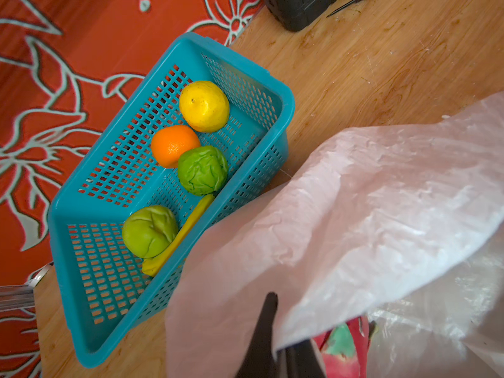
Tell me if the yellow fruit at (203, 100) would slide into a 4 cm opening without touching the sides.
Answer:
no
The bag at (398, 198) — depth? A rough figure will do.
Answer:
9 cm
i need the depth for the teal basket at (119, 181)
A rough figure will do.
Answer:
37 cm
